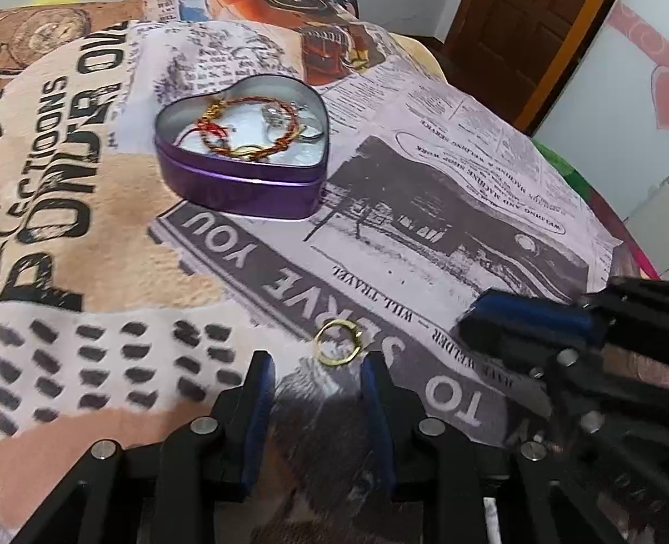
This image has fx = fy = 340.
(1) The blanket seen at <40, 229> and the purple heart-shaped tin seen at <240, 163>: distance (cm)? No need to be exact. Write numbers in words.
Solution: Ten centimetres.
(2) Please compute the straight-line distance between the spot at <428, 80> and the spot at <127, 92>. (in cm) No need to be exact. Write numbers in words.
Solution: Twenty-seven centimetres.
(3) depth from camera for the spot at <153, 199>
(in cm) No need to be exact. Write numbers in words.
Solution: Sixteen centimetres.
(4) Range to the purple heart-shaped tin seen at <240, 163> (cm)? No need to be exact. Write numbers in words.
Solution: Fifteen centimetres.
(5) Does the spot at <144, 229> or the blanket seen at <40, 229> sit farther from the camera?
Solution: The spot at <144, 229>.
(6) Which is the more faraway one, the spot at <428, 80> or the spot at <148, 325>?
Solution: The spot at <428, 80>.
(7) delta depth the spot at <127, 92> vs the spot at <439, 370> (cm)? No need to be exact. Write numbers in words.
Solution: Five centimetres.
